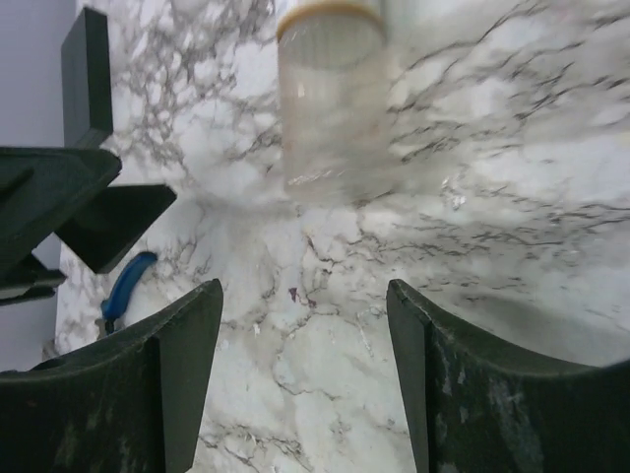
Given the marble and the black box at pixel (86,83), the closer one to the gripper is the marble.
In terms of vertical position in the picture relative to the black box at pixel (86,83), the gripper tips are further down.
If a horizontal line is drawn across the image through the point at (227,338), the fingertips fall above it.
